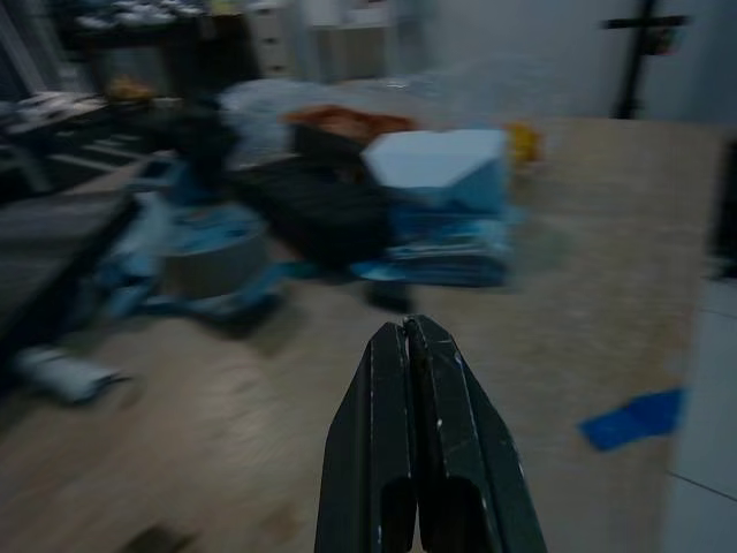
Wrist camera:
Where along the depth axis is pixel 606,217, counting from the camera? In millimeters, please. Roughly is fine. Format: JSON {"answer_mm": 385}
For this image, determine the depth of pixel 501,482. In millimeters, please. Roughly is fine. Format: JSON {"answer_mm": 67}
Pixel 46,454 or pixel 156,332, which one's closer? Format: JSON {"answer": "pixel 46,454"}
Compute the depth of pixel 400,212 in camera coordinates. In millimeters, please. Roughly is fine. Format: JSON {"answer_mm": 372}
I need to know which is nearer the camera, pixel 331,480 or pixel 289,275. Format: JSON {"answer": "pixel 331,480"}
Please estimate how far pixel 289,275 lies from pixel 156,332. In millimeters, please. Roughly is fine. Format: JSON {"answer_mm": 102}
